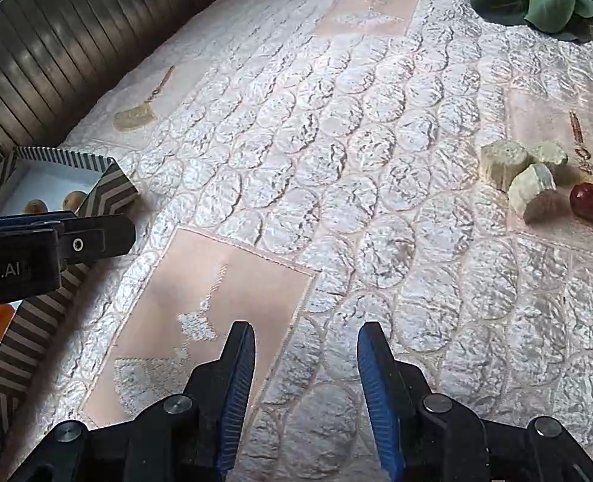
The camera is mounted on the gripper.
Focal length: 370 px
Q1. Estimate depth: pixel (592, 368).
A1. 12.0 cm

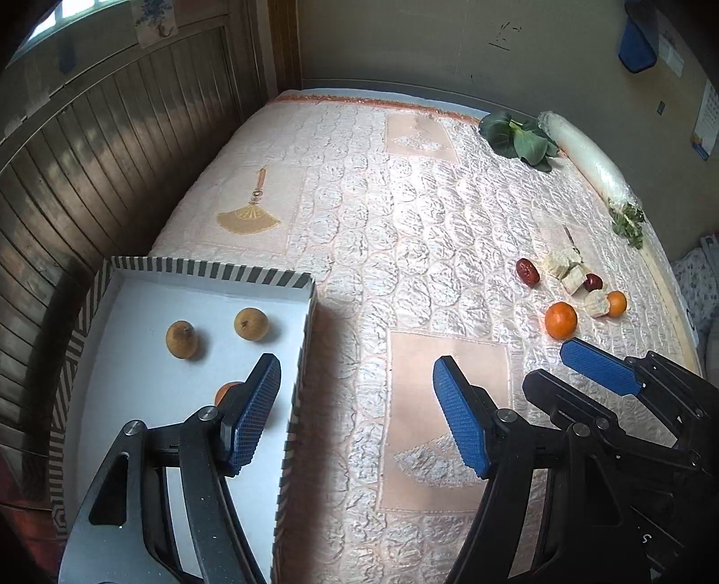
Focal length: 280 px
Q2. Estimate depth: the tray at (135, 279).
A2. 21.2 cm

